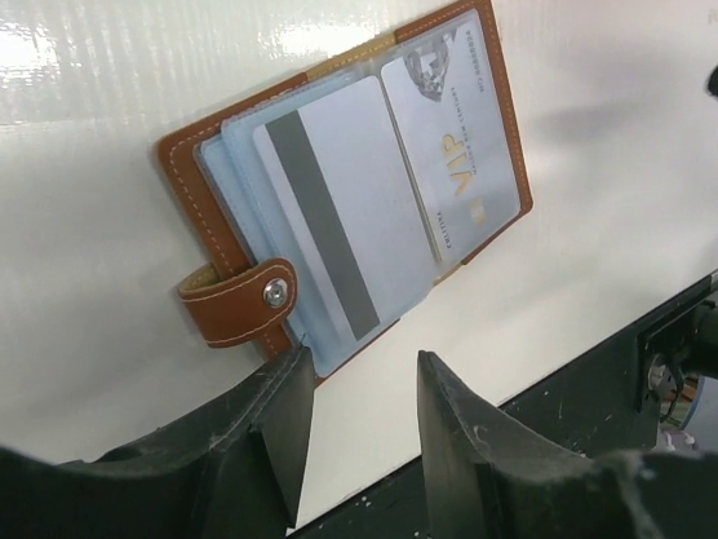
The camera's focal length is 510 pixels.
How long is it, the pale VIP card? 91 mm.
How far does the brown leather card holder at 236,303 lie from the point of view of this shot? 155 mm.
